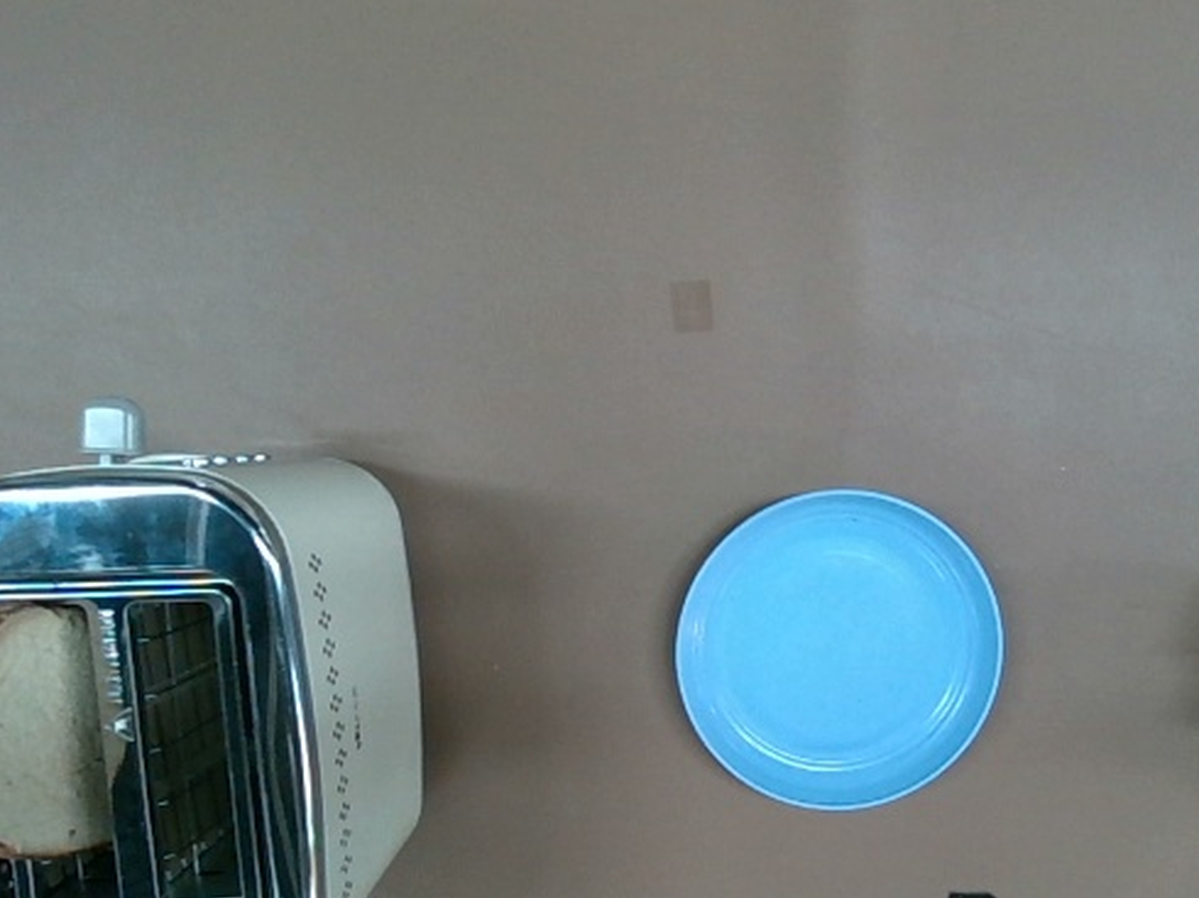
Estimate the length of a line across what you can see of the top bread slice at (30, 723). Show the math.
True size ≈ 10.1 cm
Opposite edges: (30, 605), (30, 855)
Size in the image = 855 - 605 = 250 px
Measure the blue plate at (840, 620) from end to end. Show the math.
True size ≈ 19.9 cm
Opposite edges: (676, 649), (1002, 649)
Size in the image = 1002 - 676 = 326 px
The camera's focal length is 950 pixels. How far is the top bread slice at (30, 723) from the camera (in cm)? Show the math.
Depth = focal length · true size / size in the image = 950 · 10.1 / 250 = 38.4 cm
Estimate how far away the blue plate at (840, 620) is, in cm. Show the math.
Depth = focal length · true size / size in the image = 950 · 19.9 / 326 = 58.0 cm
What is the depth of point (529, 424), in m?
0.57
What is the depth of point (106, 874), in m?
0.42
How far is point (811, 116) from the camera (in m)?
0.55
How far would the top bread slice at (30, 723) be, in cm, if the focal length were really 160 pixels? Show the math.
Depth = focal length · true size / size in the image = 160 · 10.1 / 250 = 6.5 cm
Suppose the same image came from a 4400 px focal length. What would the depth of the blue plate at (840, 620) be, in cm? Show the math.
Depth = focal length · true size / size in the image = 4400 · 19.9 / 326 = 268.6 cm
